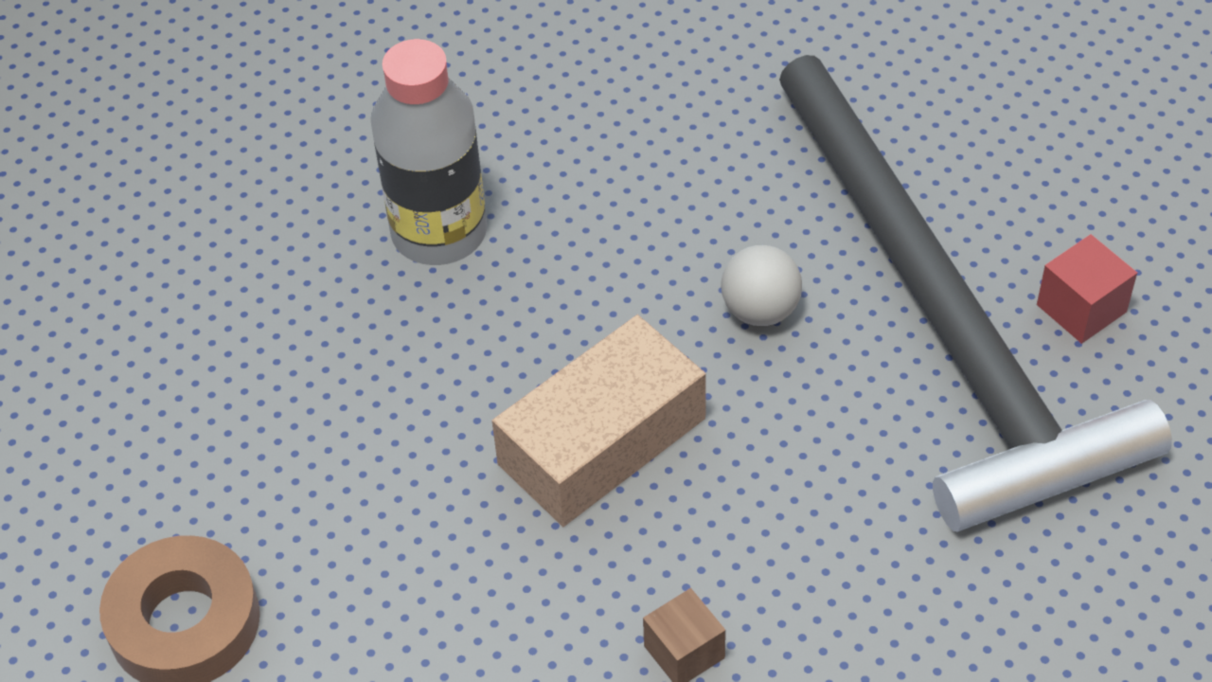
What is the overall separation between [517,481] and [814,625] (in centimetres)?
15.6

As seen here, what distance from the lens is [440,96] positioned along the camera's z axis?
1.00 m

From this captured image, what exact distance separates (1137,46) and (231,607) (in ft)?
1.90

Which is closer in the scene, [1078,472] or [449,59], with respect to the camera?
[1078,472]

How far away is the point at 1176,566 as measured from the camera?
0.96 meters

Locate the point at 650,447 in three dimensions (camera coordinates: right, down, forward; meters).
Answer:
(0.021, 0.050, 0.992)

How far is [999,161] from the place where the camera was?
1109mm

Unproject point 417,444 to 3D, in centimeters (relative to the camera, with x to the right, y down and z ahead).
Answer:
(-9.1, 5.0, 101.2)

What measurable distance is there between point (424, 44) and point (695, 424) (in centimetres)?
22.3

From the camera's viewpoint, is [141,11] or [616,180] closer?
[616,180]

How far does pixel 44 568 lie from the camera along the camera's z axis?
97.7 centimetres

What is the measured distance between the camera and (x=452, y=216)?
105.1 cm

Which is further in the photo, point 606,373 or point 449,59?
point 449,59

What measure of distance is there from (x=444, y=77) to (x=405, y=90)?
0.066ft

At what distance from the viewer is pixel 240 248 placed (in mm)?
1089

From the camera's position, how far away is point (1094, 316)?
40.25 inches

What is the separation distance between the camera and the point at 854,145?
1085 millimetres
